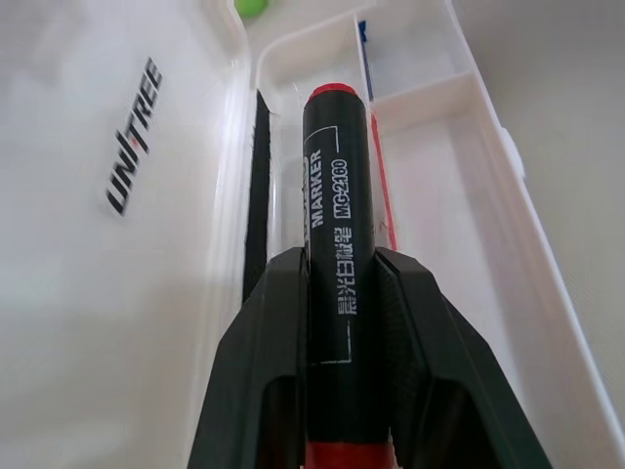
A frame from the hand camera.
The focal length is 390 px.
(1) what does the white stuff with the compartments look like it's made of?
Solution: it looks like plastic.
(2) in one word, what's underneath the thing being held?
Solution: tray
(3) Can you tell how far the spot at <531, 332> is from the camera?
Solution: 10.9 cm
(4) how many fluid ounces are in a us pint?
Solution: there are 16 fluid ounces in a us pint.
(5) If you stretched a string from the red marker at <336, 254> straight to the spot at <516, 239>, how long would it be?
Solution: 7.2 cm
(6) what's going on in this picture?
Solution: a dark gripper is holding a black marker with red ends above a white compartmented tray.
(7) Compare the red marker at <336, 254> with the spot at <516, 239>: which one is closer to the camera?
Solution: the red marker at <336, 254>
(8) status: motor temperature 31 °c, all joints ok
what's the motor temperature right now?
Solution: 31 °c
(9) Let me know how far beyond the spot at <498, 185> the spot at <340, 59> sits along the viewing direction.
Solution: 6.5 cm
